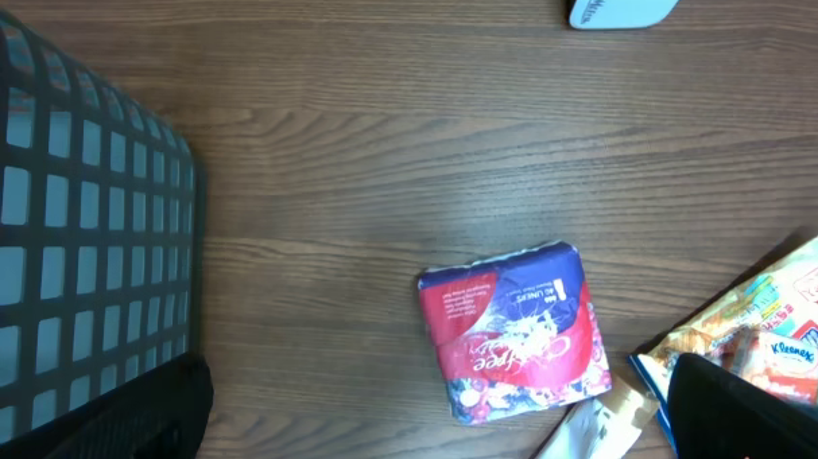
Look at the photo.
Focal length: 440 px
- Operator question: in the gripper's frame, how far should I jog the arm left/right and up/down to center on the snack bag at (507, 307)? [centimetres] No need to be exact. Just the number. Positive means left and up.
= (-6, -14)
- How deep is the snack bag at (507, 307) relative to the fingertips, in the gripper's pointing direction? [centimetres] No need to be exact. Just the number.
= 21
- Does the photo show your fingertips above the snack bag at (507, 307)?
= no
